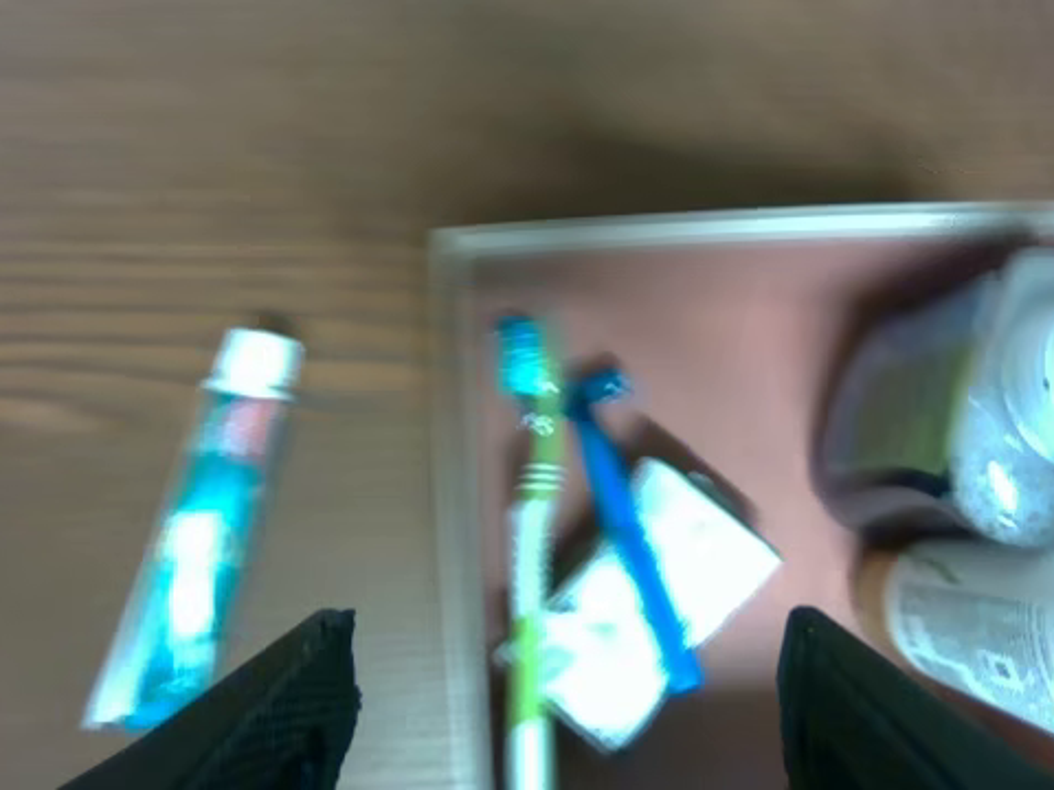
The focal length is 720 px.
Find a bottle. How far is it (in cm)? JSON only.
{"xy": [1033, 391], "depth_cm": 16.7}
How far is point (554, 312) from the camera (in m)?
0.279
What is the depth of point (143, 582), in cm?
25.8
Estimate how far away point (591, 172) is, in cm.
28.8
